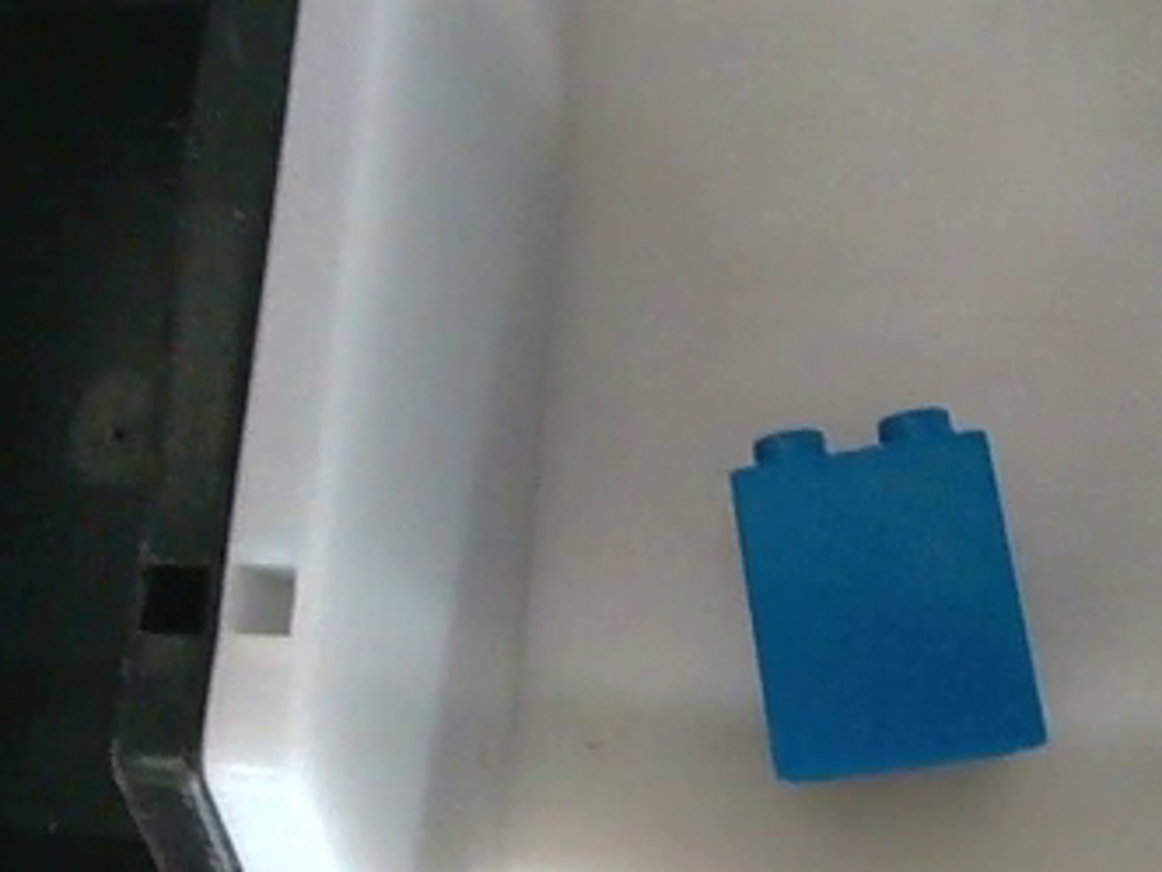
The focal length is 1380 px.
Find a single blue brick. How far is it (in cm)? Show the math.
Position in the image: (880, 600)
Edge pixels: (859, 444), (914, 772)
Apparent span = √((914 - 859)² + (772 - 444)²) = 333 px
Physical span ≈ 4.0 cm
Depth = focal length × physical span / apparent span = 1380 × 4.0 / 333 = 16.6 cm
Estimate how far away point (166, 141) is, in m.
0.235
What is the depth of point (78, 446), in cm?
22.6
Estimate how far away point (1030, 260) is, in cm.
20.4
